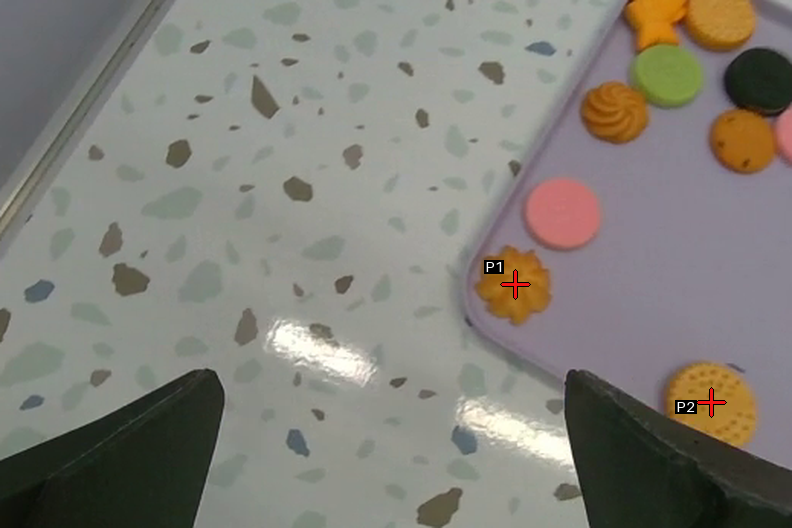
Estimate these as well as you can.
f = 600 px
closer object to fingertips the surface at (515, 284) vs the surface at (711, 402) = The surface at (515, 284).
